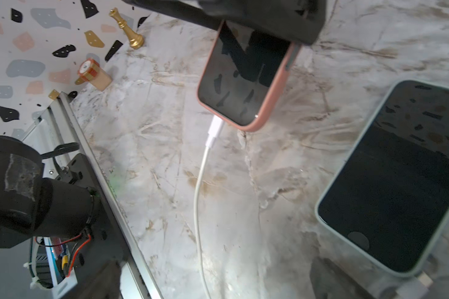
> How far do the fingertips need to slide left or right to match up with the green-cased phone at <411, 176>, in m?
right 0.150 m
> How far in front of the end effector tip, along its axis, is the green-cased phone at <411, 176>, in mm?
around 74 mm
